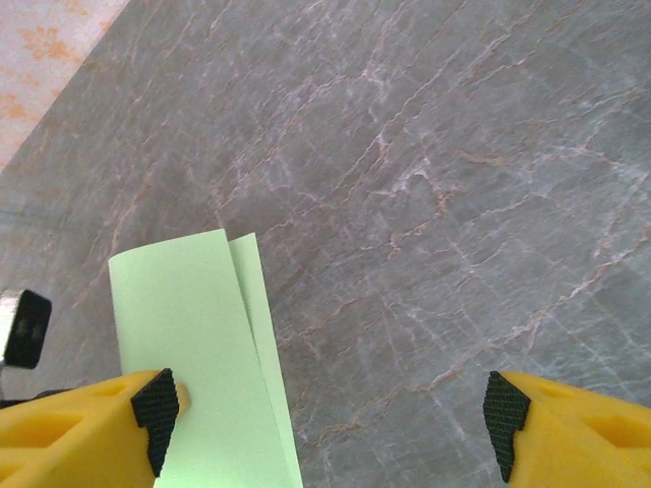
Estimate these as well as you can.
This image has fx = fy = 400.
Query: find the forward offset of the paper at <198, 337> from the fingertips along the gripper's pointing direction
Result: 11.8 centimetres
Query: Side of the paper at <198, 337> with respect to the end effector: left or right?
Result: Left
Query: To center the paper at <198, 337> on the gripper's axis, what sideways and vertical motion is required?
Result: Left by 7.8 centimetres, then down by 8.2 centimetres
